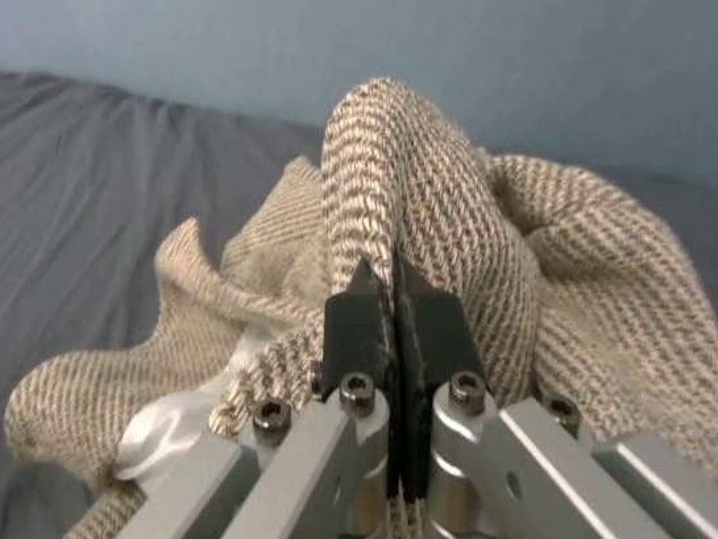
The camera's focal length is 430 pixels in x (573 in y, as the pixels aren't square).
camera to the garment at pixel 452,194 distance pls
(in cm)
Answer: Looks like 16.1 cm.
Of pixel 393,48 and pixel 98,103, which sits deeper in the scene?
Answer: That's pixel 98,103.
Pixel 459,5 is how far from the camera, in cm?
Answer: Around 47.5 cm.
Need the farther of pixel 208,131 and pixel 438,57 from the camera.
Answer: I think pixel 208,131.
